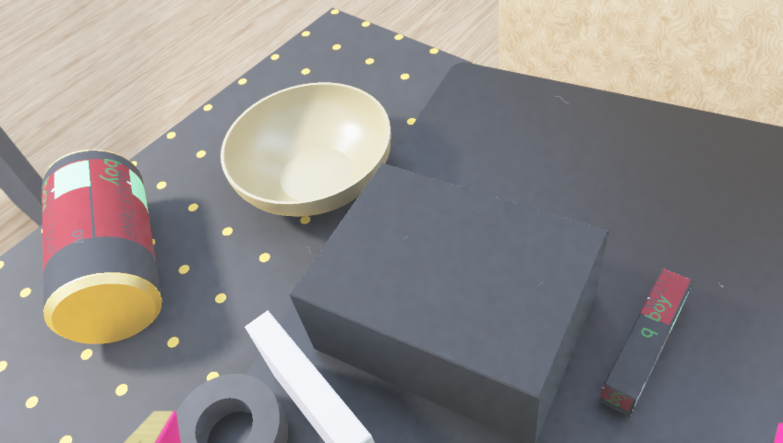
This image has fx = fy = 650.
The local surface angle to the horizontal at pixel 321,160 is 0 degrees.
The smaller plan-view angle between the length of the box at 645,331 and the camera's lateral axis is 56 degrees.
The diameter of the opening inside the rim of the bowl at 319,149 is 12cm.
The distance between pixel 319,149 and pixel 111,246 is 17cm.
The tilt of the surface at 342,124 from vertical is 53 degrees.
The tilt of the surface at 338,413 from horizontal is 0 degrees.
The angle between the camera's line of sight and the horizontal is 50 degrees.
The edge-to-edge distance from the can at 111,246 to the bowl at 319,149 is 6cm.
